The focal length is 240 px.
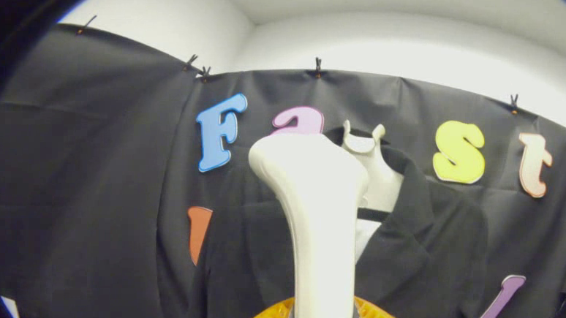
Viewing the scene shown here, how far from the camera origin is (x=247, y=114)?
979mm

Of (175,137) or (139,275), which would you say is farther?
(175,137)

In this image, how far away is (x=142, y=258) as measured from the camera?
2.485 ft

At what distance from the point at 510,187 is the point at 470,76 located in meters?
0.548

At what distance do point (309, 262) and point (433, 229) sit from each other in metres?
0.211

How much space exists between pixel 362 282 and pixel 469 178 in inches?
24.32

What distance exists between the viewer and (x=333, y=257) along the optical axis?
0.102 metres

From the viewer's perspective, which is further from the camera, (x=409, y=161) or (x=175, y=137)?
(x=175, y=137)

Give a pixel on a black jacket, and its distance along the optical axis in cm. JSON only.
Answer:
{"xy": [423, 258], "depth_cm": 20.6}

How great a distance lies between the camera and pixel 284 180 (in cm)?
12.6

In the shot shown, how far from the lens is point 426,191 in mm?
249

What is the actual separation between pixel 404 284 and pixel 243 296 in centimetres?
20.5

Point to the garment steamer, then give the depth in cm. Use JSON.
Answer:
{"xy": [322, 244], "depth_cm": 10.6}

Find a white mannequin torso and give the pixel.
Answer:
[374, 171]

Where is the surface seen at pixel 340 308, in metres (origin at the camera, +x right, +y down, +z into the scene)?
(0.024, 0.080, 0.087)

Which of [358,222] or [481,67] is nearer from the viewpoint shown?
[358,222]

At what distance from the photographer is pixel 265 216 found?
0.967 feet

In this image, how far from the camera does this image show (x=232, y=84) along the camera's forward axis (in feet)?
3.535

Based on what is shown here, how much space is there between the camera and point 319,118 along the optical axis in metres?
0.856

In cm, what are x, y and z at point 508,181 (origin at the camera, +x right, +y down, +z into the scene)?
(71.7, 3.6, 49.7)
